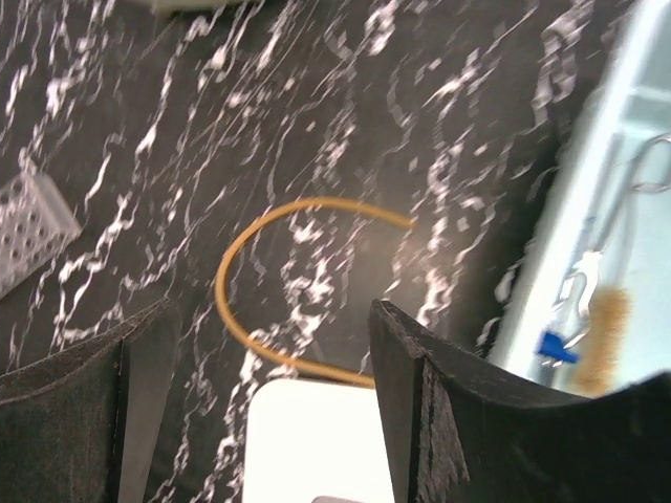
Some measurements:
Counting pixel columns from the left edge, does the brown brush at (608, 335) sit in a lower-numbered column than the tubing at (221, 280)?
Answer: no
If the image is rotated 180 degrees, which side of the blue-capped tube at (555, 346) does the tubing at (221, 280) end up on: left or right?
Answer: right
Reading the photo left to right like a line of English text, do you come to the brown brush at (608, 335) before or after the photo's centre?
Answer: after
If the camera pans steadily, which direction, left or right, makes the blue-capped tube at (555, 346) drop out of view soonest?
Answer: left
